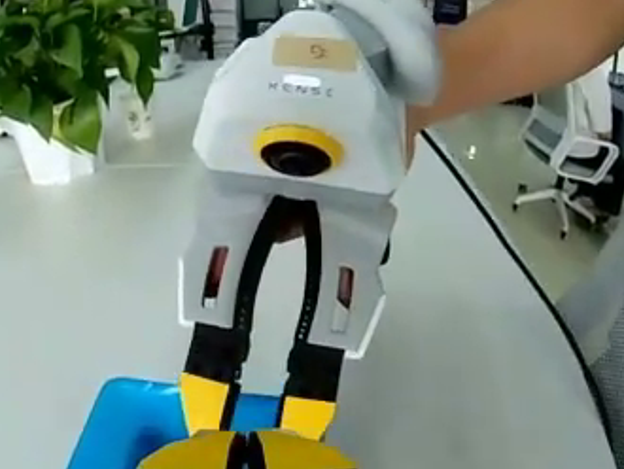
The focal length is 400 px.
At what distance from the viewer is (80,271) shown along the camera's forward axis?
0.347 metres

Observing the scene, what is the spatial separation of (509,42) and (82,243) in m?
0.440

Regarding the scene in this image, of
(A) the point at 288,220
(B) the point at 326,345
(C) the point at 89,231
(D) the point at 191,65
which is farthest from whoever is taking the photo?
(D) the point at 191,65

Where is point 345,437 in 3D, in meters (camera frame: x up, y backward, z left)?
(-0.126, -0.227, -0.025)

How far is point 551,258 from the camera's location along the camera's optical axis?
66.79 inches

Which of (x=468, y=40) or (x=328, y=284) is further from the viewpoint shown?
(x=468, y=40)

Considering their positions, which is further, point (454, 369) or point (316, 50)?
point (454, 369)

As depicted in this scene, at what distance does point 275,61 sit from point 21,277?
375 mm

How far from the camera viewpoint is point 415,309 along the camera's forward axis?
1.093ft

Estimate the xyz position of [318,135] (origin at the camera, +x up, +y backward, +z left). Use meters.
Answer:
(0.029, -0.115, -0.002)

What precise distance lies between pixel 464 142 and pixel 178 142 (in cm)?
283.4

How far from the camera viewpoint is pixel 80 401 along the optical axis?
0.737ft

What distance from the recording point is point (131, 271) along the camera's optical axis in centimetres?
35.4

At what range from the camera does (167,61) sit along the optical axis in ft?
3.745

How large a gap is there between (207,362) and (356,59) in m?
0.125

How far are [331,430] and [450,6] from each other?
601.6 centimetres

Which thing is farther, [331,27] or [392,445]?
[392,445]

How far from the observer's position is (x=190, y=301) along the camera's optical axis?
0.159 metres

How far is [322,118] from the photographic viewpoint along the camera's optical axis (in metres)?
0.112

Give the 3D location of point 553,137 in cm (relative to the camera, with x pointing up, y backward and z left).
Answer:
(49.8, -174.0, -126.0)

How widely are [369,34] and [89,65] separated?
1.483ft

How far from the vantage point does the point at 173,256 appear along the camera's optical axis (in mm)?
379

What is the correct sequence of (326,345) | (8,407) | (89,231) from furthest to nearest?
(89,231) → (8,407) → (326,345)
